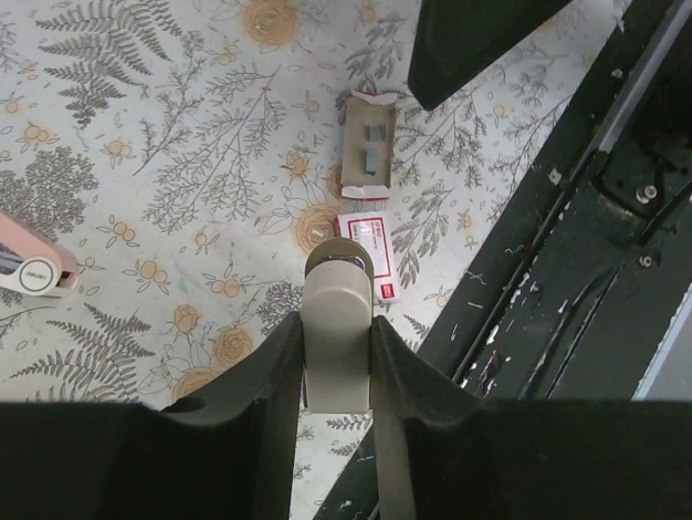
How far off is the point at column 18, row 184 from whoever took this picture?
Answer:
0.308 m.
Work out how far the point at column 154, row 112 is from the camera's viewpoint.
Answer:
0.322 m.
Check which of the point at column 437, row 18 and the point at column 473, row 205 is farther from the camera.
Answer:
The point at column 473, row 205.
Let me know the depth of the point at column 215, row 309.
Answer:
0.310 m.
